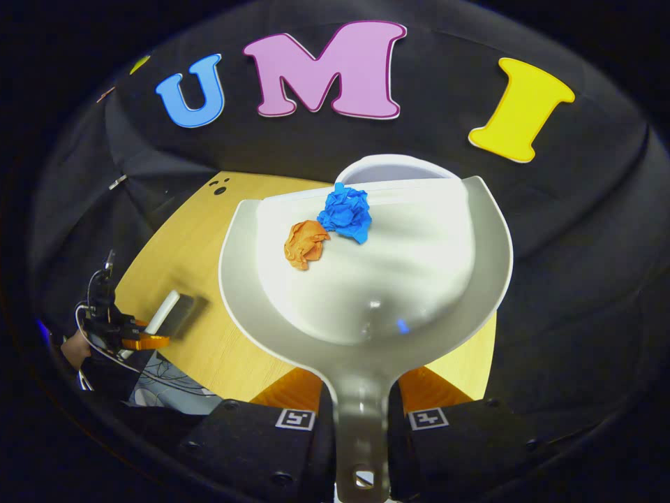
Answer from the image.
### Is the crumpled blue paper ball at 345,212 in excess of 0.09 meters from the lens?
Yes

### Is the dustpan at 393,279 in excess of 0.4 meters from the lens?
No

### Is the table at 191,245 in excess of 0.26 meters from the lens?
Yes

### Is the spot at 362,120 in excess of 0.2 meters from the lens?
Yes

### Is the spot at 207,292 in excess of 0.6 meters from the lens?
No

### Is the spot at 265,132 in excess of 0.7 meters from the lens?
No

